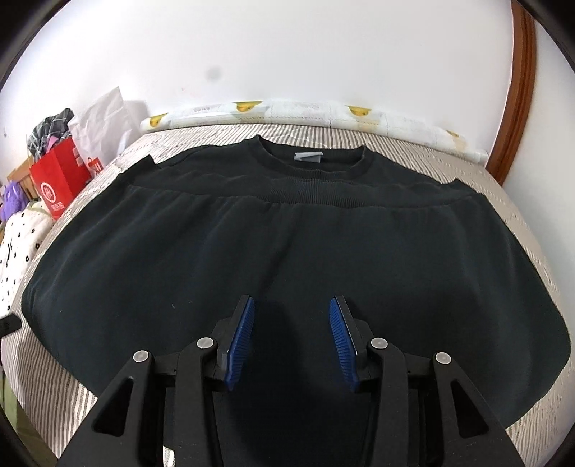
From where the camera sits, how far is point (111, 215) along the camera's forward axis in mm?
180

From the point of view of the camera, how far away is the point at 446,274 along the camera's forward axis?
0.144 meters

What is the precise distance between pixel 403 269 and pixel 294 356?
3.85 inches

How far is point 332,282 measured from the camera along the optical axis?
0.476ft

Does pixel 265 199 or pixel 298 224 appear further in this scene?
pixel 265 199

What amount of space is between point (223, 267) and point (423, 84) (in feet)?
1.784

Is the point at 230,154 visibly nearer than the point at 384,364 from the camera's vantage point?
No

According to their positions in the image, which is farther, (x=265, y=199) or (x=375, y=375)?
(x=265, y=199)

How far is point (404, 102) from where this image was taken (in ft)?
1.260

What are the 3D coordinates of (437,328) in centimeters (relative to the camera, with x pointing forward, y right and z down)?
(11.8, 9.7, 5.6)

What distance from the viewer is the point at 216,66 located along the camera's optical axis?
366 mm

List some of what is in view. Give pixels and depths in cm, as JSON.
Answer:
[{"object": "black sweatshirt", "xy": [287, 244], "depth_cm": 16.8}, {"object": "white wall", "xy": [287, 54], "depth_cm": 34.3}]

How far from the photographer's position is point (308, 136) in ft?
1.229

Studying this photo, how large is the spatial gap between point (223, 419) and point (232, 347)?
0.056 m

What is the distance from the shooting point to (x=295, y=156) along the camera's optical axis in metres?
0.291

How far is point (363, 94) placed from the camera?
39.2 cm

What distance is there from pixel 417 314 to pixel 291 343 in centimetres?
8.5

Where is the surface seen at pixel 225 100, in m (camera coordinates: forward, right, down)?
(0.431, -0.159, -0.340)
